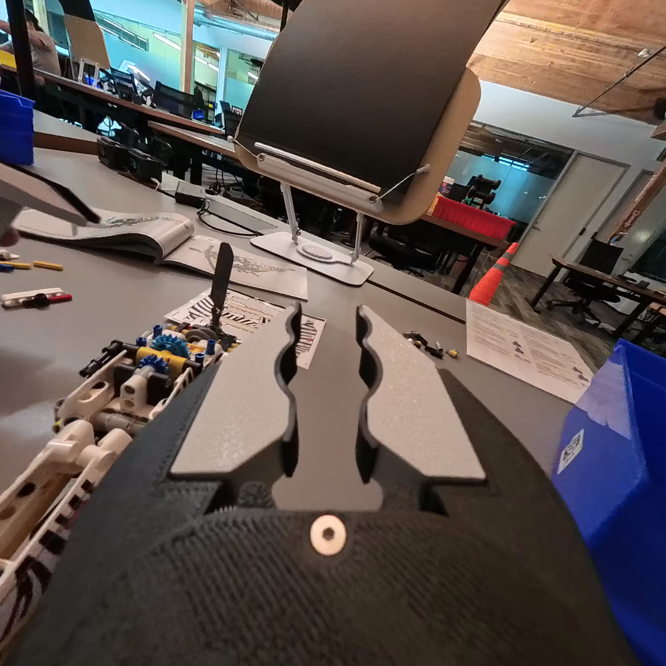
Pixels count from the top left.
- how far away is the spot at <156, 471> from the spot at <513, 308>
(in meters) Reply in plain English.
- In the real scene, the spot at <513, 308> and the spot at <156, 471> are separated by 4.170 m, point to point.
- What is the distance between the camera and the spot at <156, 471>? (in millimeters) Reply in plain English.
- The range from the camera to the spot at <156, 471> is 63 mm.
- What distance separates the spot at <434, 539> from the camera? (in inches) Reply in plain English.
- Looking through the camera, the spot at <434, 539> is about 2.0 in away.
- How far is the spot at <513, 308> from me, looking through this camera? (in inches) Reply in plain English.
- In this image, the depth of the spot at <513, 308> is roughly 140.8 in.
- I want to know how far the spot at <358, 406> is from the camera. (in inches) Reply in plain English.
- Relative to the camera, the spot at <358, 406> sits at a depth of 10.1 in.
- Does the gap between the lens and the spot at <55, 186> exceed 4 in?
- Yep
